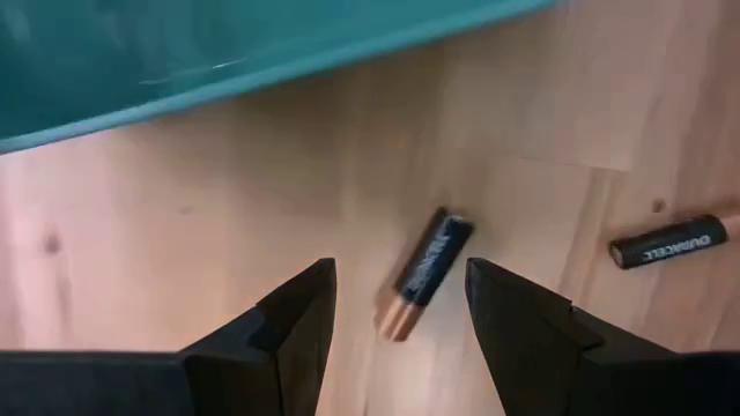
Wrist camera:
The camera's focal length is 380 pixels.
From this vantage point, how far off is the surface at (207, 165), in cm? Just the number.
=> 13.5
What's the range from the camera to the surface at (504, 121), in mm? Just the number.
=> 123
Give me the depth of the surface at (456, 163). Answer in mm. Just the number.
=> 128
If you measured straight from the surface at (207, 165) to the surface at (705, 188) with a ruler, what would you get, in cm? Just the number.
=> 17.1
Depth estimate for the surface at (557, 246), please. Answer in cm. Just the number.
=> 13.3
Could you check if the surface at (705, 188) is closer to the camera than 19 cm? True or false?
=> true
